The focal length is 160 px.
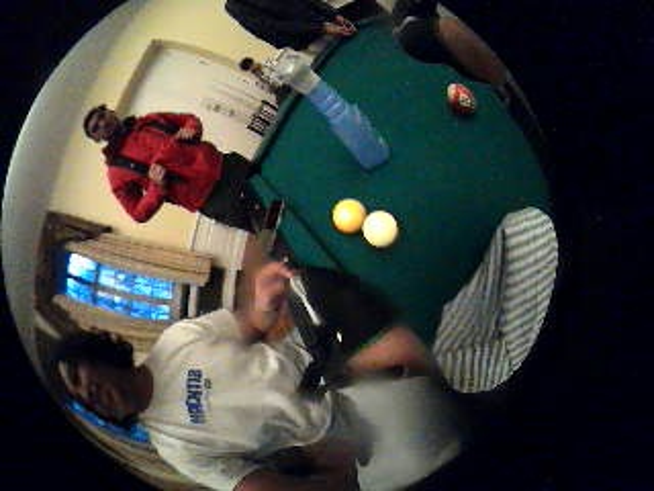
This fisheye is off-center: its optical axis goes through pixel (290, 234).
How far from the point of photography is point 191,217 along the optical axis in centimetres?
192.3

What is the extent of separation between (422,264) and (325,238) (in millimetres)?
185

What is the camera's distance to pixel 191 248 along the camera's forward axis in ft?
6.611

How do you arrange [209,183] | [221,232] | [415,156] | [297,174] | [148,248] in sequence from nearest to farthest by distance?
[415,156]
[297,174]
[209,183]
[148,248]
[221,232]

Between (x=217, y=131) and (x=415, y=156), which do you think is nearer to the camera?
(x=415, y=156)

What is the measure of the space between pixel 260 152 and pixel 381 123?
57.7cm

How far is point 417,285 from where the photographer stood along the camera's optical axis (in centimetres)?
16.7

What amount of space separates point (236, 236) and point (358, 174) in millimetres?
2300

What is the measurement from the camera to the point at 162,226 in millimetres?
1735

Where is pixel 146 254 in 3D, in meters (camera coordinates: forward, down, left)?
(1.537, 0.255, 1.814)

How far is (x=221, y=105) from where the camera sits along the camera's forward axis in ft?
5.777

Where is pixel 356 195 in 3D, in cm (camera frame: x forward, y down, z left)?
(28.2, -7.5, -12.7)

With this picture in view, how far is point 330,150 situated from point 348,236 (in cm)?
23.8

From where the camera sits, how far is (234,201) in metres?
0.813

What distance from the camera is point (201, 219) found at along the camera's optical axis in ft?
6.594

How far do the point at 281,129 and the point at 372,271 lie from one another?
711 mm

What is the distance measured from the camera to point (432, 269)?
15.7 cm

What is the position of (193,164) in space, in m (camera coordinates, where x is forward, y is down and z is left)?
(0.674, -0.352, 0.485)

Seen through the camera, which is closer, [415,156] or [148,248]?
[415,156]

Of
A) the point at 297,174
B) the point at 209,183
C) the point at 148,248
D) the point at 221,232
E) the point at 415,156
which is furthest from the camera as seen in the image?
the point at 221,232

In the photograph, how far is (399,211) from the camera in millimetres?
211

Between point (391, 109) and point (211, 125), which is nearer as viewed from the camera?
point (391, 109)

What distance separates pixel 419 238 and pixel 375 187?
120 millimetres
